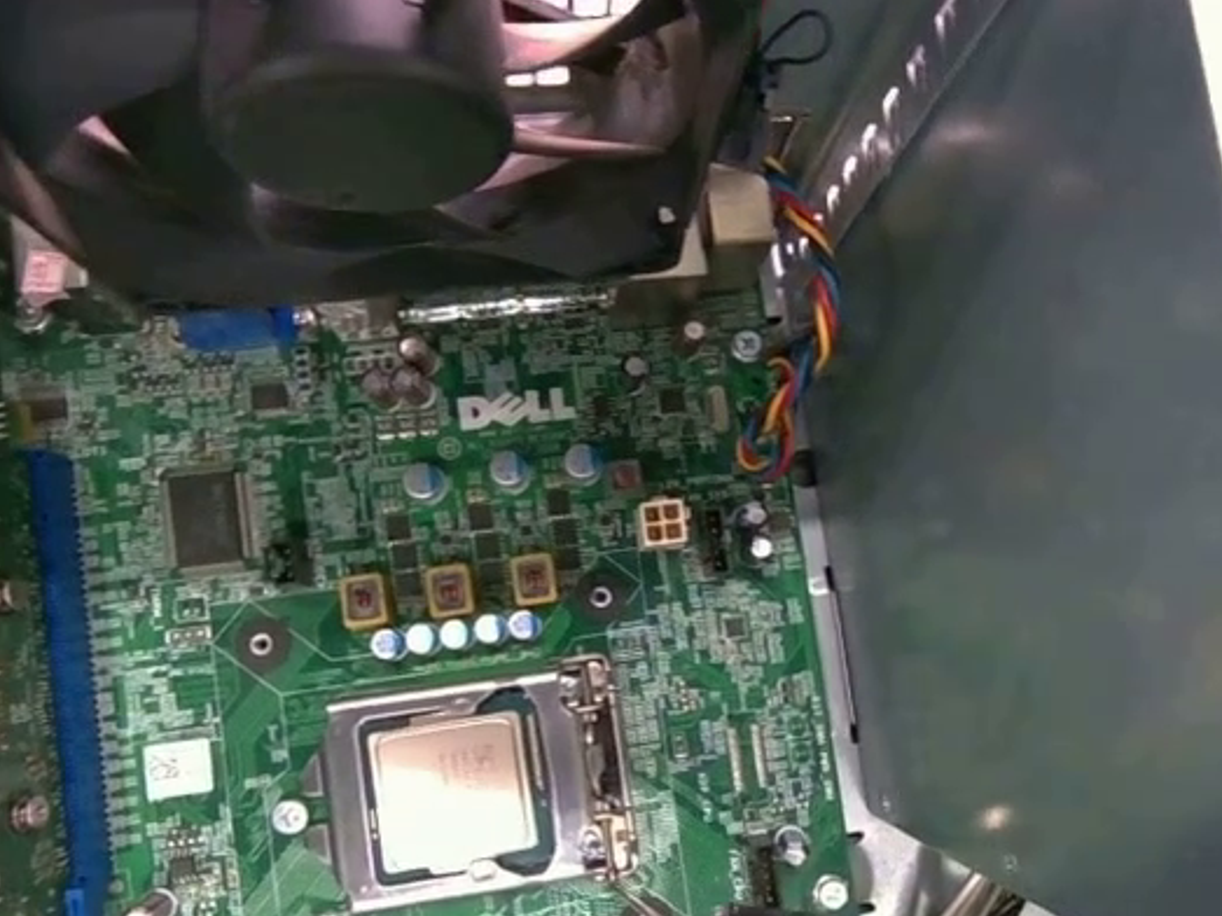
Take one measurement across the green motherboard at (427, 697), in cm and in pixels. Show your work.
Physical size ≈ 16.0 cm
Endpoints: (96, 712), (819, 680)
Apparent size = sqrt((819 - 96)^2 + (712 - 680)^2) = 724 px
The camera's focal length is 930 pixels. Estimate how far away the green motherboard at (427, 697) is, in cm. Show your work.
Distance from the camera = focal length * physical size / apparent size = 930 * 16.0 / 724 = 20.6 cm
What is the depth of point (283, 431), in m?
0.208
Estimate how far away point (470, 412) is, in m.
0.214
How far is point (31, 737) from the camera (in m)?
0.174
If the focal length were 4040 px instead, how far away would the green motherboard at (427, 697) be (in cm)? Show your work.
Distance from the camera = focal length * physical size / apparent size = 4040 * 16.0 / 724 = 89.3 cm
